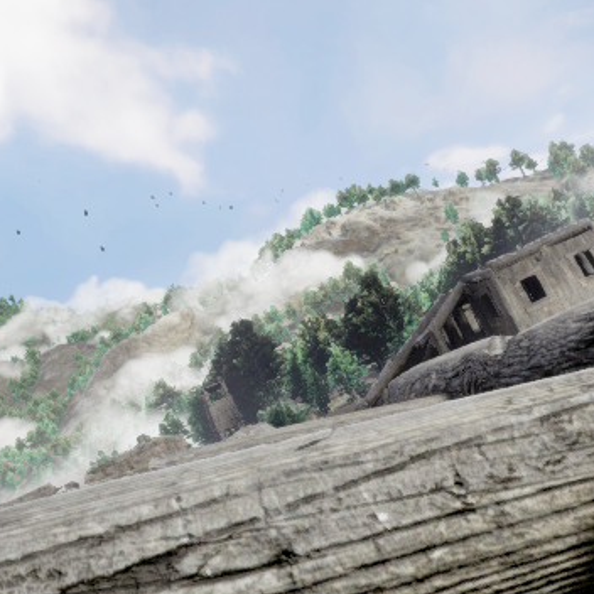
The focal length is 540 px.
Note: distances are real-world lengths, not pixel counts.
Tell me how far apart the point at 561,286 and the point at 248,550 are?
20575 millimetres

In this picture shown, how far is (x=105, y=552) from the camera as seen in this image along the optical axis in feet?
2.94

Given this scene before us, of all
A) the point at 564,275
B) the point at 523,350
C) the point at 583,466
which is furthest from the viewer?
the point at 564,275

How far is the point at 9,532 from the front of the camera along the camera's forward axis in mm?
949

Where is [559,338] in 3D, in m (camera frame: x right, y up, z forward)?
(0.95, -0.16, 1.86)

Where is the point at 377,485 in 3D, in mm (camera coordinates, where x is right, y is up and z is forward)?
(143, -333, 920)

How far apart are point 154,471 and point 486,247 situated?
77412mm

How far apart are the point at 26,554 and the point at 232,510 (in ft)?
1.10

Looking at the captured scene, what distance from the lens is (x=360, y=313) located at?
65.7m

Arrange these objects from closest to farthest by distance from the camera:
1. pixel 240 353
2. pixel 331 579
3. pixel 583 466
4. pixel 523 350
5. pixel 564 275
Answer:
pixel 331 579
pixel 583 466
pixel 523 350
pixel 564 275
pixel 240 353

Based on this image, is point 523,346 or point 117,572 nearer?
point 117,572

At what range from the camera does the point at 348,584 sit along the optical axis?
85cm

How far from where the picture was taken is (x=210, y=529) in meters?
0.90

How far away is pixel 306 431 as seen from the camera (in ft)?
10.2

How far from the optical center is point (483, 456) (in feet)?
3.06

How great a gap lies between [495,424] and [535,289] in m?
22.2

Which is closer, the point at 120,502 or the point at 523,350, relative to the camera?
the point at 120,502

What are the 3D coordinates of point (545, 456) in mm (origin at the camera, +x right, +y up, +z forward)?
(452, -291, 921)

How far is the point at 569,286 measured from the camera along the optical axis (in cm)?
1894

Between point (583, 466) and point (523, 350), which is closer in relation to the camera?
point (583, 466)

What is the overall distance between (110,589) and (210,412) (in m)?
72.6

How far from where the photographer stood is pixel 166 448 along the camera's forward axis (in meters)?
30.9

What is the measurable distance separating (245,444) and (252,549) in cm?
225
